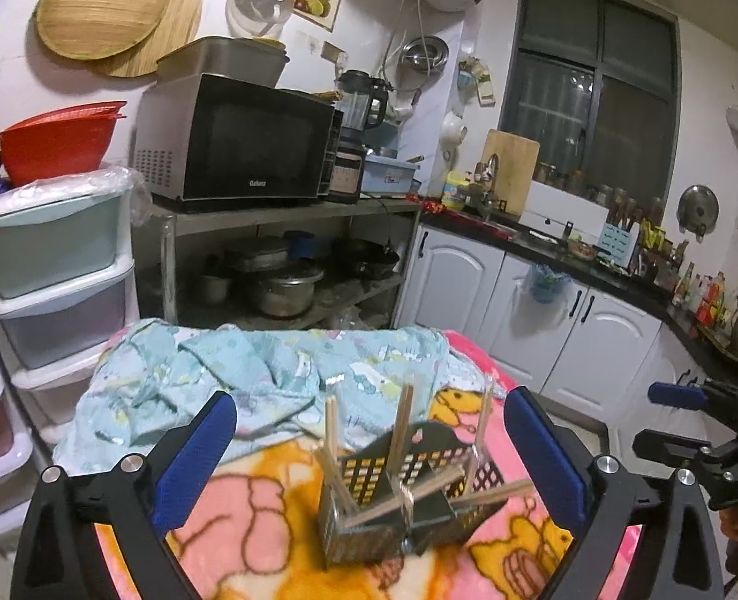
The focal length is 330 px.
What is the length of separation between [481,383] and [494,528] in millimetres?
328

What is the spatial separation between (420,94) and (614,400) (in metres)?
1.864

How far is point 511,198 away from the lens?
1.718 meters

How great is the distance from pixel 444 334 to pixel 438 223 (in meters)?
0.820

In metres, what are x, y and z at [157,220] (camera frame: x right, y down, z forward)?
(-0.394, -0.150, 0.514)

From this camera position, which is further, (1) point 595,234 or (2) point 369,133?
(1) point 595,234

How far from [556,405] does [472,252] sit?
86.2 cm

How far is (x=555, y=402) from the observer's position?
1381mm

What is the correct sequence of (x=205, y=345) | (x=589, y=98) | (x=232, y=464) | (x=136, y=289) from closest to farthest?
(x=232, y=464), (x=205, y=345), (x=136, y=289), (x=589, y=98)

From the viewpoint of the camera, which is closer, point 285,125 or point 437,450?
point 437,450

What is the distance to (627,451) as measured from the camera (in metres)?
0.933

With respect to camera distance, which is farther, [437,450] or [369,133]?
[369,133]

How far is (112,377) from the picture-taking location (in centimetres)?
38.2

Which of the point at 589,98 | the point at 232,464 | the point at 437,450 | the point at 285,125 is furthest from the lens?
the point at 589,98

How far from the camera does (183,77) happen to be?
0.501 m

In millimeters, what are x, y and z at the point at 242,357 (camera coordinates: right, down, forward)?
(-199, 89, 488)

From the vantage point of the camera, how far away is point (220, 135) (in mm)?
545

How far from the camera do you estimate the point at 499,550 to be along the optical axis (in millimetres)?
297

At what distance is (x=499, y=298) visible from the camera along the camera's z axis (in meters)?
1.405

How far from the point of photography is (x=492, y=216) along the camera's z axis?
1.801 m

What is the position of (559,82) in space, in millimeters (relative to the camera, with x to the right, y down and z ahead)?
(1222, -1393, 1506)

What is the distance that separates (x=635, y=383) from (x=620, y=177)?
1.173 m

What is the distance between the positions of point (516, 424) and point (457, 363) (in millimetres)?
608
